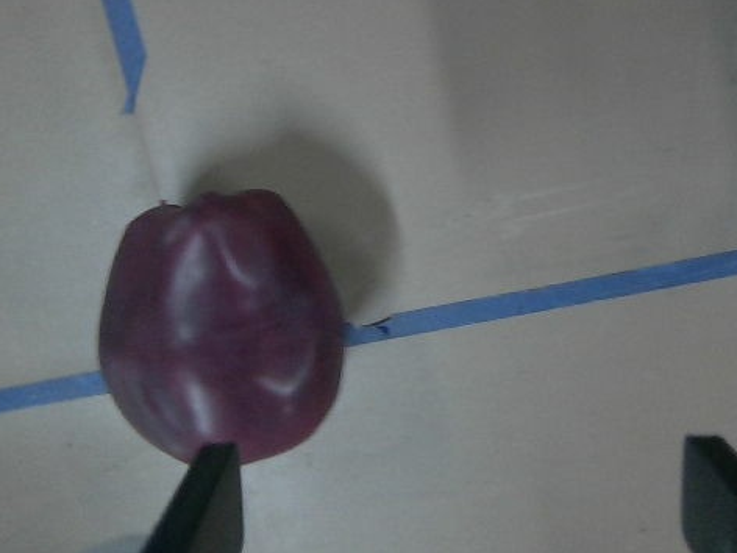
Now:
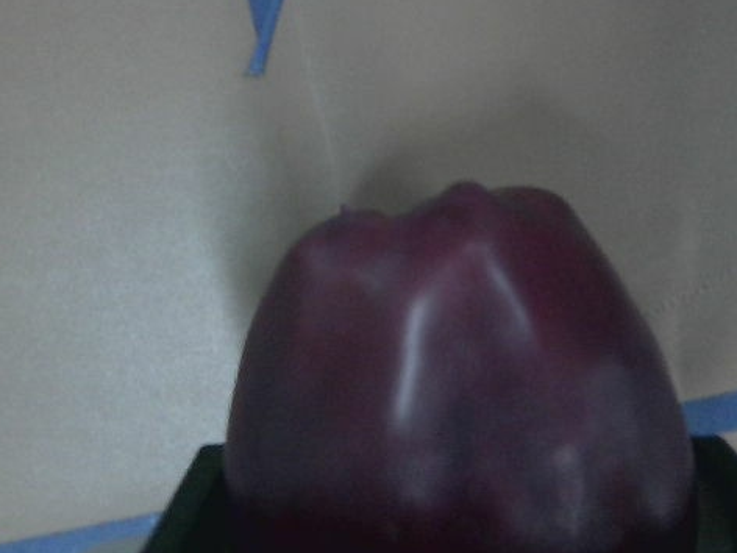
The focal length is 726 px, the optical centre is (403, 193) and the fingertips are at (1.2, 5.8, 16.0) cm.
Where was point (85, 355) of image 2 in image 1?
[36, 278]
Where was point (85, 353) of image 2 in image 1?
[36, 277]
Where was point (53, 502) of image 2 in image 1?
[20, 366]
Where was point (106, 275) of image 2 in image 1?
[46, 230]
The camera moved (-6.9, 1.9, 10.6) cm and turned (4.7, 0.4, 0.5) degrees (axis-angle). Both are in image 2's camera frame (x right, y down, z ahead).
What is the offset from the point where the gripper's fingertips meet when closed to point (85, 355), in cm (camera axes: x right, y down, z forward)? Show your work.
Same point in image 1: (36, 278)
Lens distortion: small
Without the rotation = (36, 278) rotated by (-4.7, -0.4, -0.5) degrees = (26, 343)
Shift in x = 26 − 85 = -59 px
Pixels from centre = 26 − 403 = -377 px
Depth = (focal length × move right − pixels from centre × move ahead) ÷ shift = (726 × (-6.9) − (-377) × 10.6) ÷ (-59) = (-5009.4 − (-3996.2)) ÷ (-59) = -1013.2 ÷ (-59) = 17.2 cm
Right of the camera = (x − centre x) × depth ÷ focal length = (85 − 403) × 17.2 ÷ 726 = -7.5 cm
Down from the camera = (y − centre y) × depth ÷ focal length = (355 − 193) × 17.2 ÷ 726 = 3.8 cm
Offset = (right, down, depth) − fingertips = (-7.5, 3.8, 17.2) − (1.2, 5.8, 16.0) = (-8.7, -2.0, 1.2) cm
Would the fingertips close on that exact spot? no
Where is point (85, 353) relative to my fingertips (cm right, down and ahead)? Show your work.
Same point in image 1: (36, 277)
Lens distortion: small
Without the rotation = (36, 277) rotated by (-4.7, -0.4, -0.5) degrees = (26, 342)
Shift in x = 26 − 85 = -59 px
Pixels from centre = 26 − 403 = -377 px
Depth = (focal length × move right − pixels from centre × move ahead) ÷ shift = (726 × (-6.9) − (-377) × 10.6) ÷ (-59) = (-5009.4 − (-3996.2)) ÷ (-59) = -1013.2 ÷ (-59) = 17.2 cm
Right of the camera = (x − centre x) × depth ÷ focal length = (85 − 403) × 17.2 ÷ 726 = -7.5 cm
Down from the camera = (y − centre y) × depth ÷ focal length = (353 − 193) × 17.2 ÷ 726 = 3.8 cm
Offset = (right, down, depth) − fingertips = (-7.5, 3.8, 17.2) − (1.2, 5.8, 16.0) = (-8.7, -2.0, 1.2) cm
Would the fingertips close on that exact spot? no
